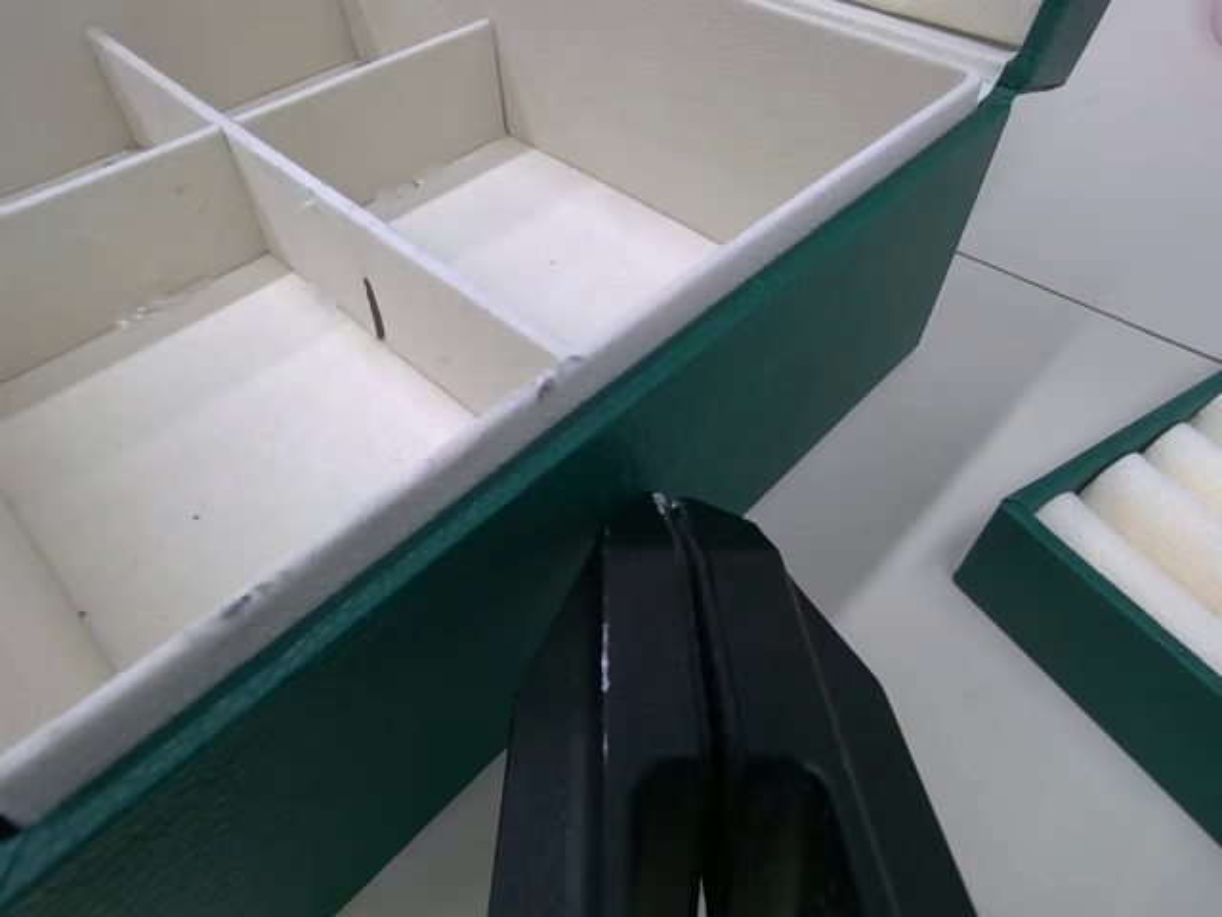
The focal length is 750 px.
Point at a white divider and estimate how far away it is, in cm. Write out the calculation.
Pixel: (100, 247)
Edges: (79, 180), (133, 309)
Apparent span = √((133 − 79)² + (309 − 180)²) = 140 px
Physical span ≈ 3.1 cm
Distance = focal length × physical span / apparent span = 750 × 3.1 / 140 = 16.6 cm
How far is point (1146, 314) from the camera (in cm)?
17.7
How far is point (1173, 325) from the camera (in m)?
0.175
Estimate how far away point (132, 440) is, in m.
0.157
